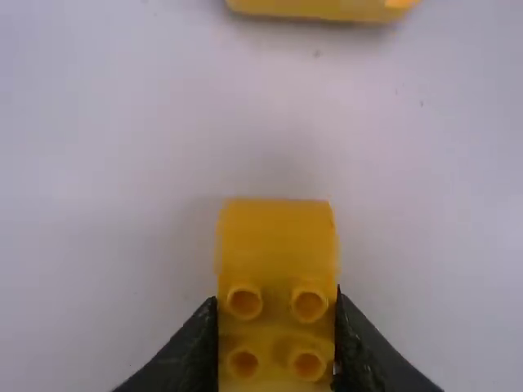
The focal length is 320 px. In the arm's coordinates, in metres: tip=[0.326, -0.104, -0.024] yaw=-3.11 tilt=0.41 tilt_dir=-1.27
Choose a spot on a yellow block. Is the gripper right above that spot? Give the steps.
Yellow block: at (278, 318)
Going straight down, the gripper lands at: (270, 314)
Gap right in the image ≈ 0.003 m
Gap up in the image ≈ 0.005 m
Image right, in the arm's axes = (cos(yaw), sin(yaw)) = (cos(-3.11), sin(-3.11)) = (-1.000, -0.032)
Image up, in the arm's axes = (-sin(yaw), cos(yaw)) = (0.032, -1.000)
Move = gap right × image right + gap up × image up = 0.003 × (-1.000, -0.032) + 0.005 × (0.032, -1.000) = (-0.003, -0.005) m
Goal = tip + move = (0.326, -0.104) + (-0.003, -0.005) = (0.323, -0.109) m
Distance to move = √((-0.003)² + (-0.005)²) = 0.006 m
Lined up (within 0.02 m)? 0.006 < 0.02, so yes
